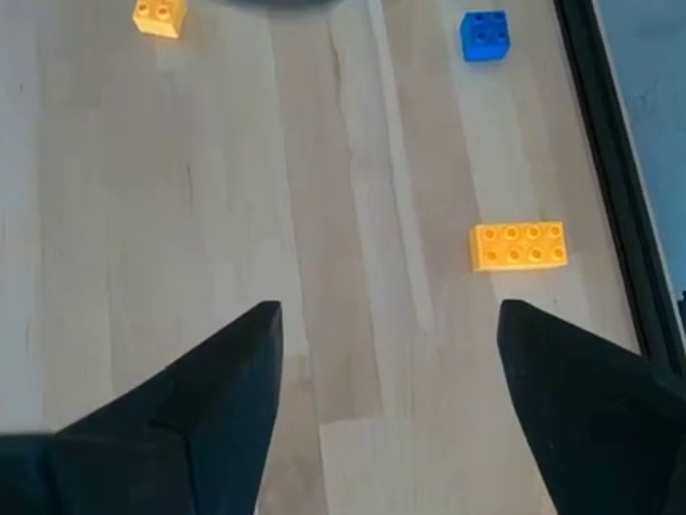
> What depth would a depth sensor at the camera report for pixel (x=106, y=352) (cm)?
I'd estimate 36.8 centimeters.
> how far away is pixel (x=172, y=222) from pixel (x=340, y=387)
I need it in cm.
About 17.5 centimeters.
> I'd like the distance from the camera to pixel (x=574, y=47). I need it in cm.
About 42.7 centimeters from the camera.
